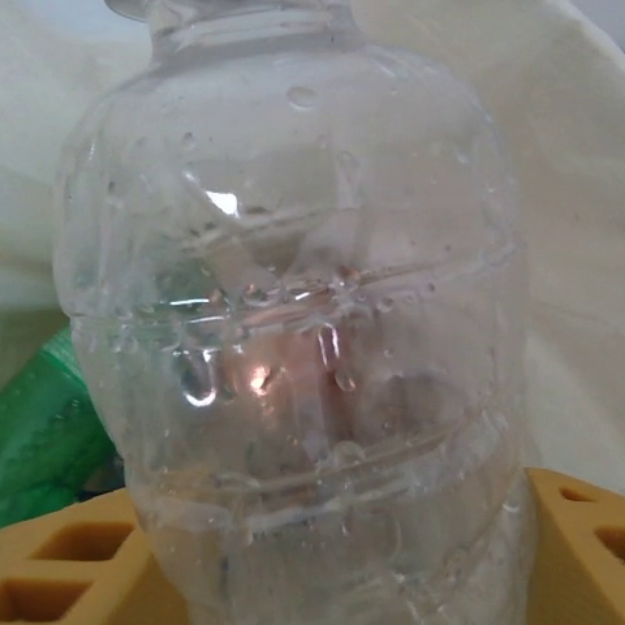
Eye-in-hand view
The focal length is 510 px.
Projected onto the approach axis, the distance from the fingertips to the green bottle comes to 0.077 meters.
Centering the tool tip on the green bottle calls for a sideways translation of 0.131 meters left.
